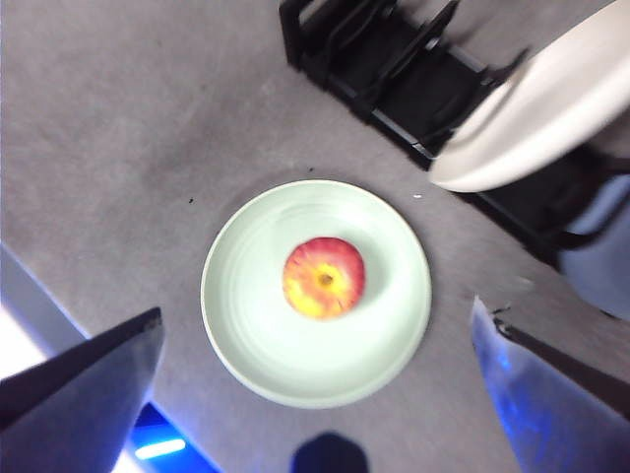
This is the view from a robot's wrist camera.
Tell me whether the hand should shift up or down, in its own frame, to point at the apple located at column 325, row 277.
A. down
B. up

A. down

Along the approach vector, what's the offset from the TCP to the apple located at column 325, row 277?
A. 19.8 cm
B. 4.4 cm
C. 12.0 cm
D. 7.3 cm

A. 19.8 cm

